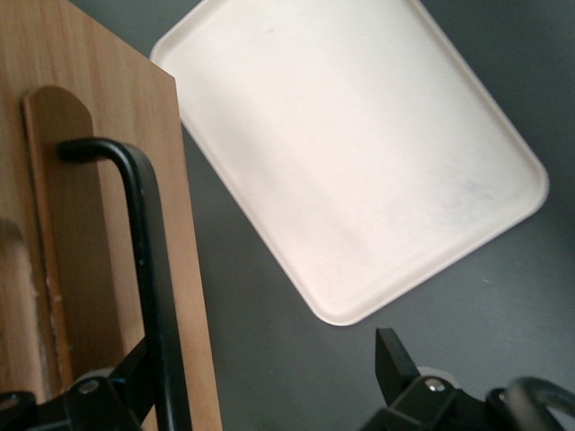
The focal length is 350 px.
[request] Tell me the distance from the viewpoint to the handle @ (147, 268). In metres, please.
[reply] Close to 0.121m.
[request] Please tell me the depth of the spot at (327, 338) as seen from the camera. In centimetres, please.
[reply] It's about 39.5cm away.
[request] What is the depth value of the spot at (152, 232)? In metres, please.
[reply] Approximately 0.125m.
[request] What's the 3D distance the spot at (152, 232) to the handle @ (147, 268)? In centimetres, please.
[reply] Straight line: 1.3cm.
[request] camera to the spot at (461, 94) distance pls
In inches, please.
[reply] The camera is 14.0in from the spot at (461, 94).
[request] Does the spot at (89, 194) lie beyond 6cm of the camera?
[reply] Yes
